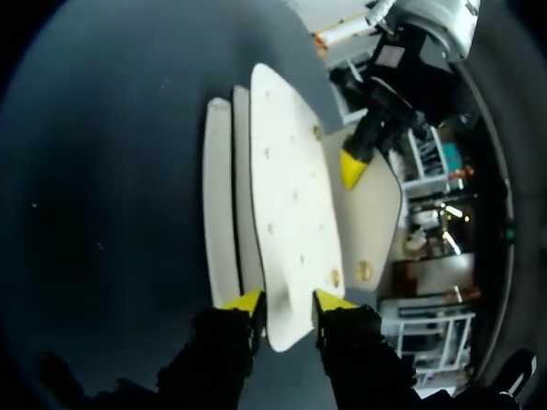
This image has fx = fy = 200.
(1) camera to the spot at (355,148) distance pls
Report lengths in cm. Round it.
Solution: Roughly 18 centimeters.
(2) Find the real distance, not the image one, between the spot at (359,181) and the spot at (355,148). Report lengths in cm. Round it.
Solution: My estimate is 4 centimeters.
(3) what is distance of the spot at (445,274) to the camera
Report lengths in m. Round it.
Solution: It's about 2.72 meters away.
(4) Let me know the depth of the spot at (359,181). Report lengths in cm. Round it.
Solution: It's roughly 19 centimeters from the lens.
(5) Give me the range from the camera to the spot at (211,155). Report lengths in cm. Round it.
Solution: Its depth is about 15 centimeters.
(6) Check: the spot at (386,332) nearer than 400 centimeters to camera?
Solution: Yes.
